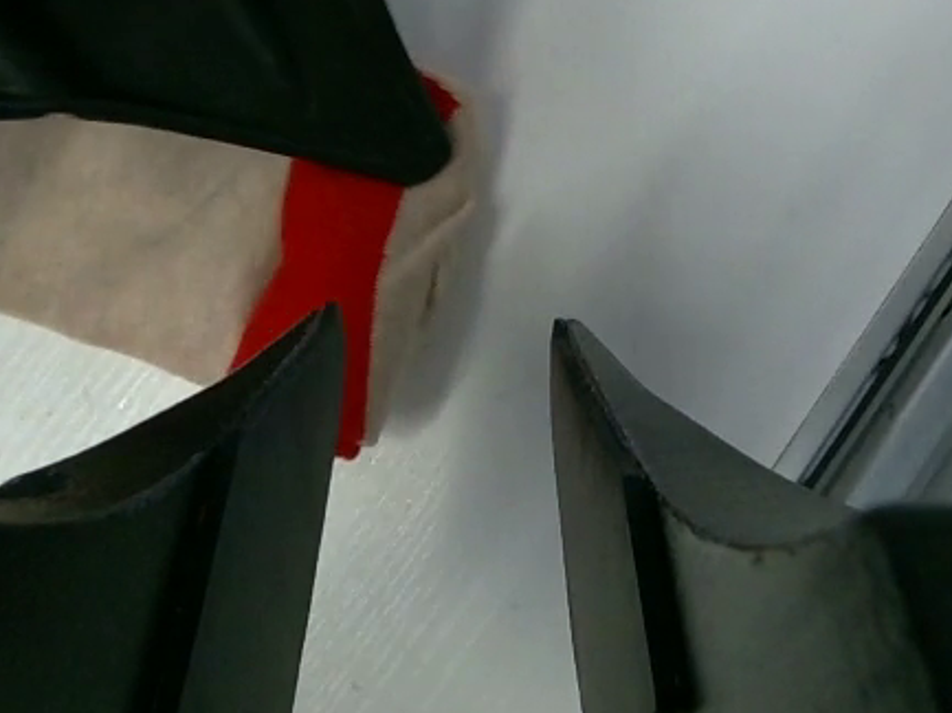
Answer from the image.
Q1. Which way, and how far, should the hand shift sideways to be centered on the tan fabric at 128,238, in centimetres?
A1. left by 8.4 cm

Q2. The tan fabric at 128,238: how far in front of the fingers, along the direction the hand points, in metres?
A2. 0.054 m

